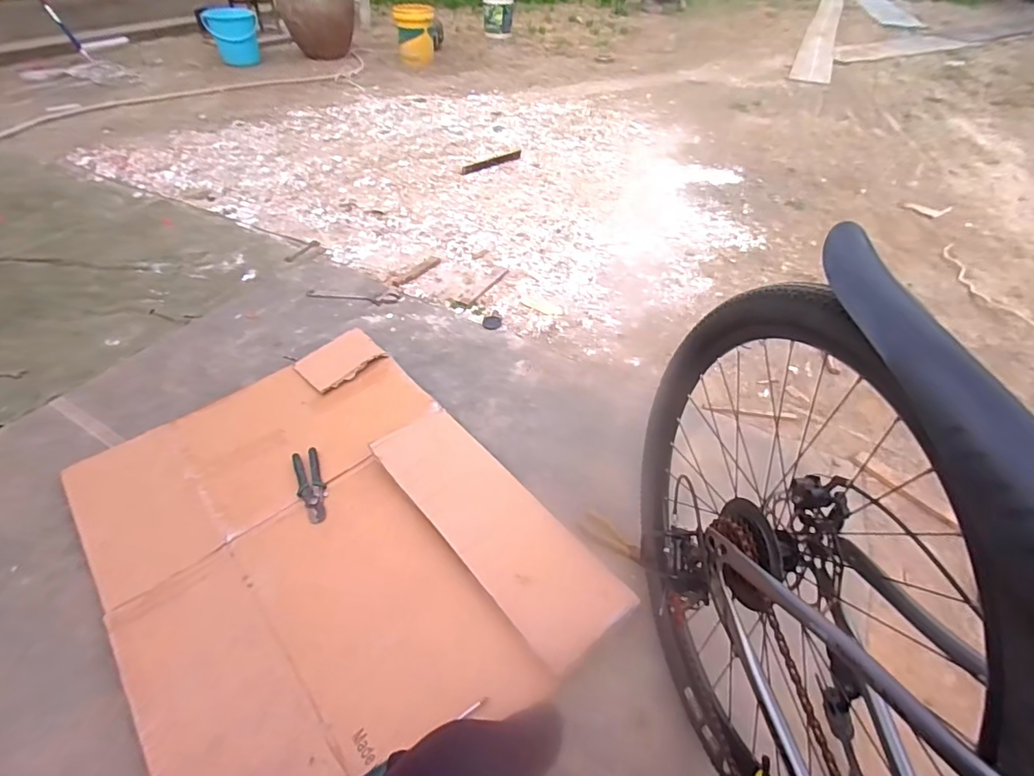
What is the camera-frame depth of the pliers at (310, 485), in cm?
102.9
